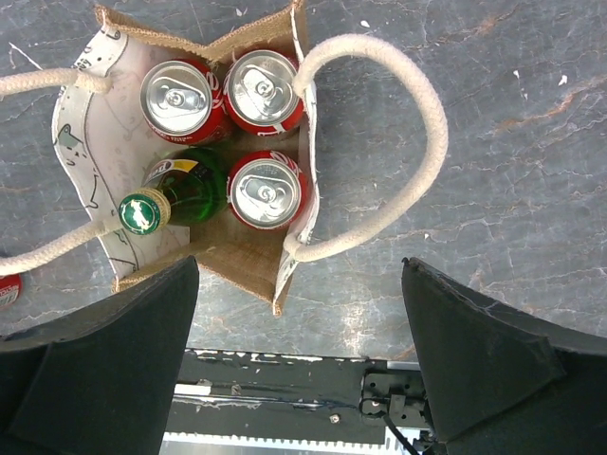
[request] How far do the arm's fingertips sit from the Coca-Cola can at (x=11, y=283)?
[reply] 0.416 meters
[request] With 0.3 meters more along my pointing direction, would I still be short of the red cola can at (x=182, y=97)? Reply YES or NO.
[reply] NO
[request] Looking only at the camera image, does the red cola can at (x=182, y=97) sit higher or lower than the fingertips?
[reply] higher
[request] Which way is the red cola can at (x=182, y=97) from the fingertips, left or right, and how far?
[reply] 0.087 meters to the left
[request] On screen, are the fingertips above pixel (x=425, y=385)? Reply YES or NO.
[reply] YES
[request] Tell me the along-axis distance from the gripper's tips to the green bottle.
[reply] 0.106 meters
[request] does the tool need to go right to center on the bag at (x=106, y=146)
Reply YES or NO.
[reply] NO
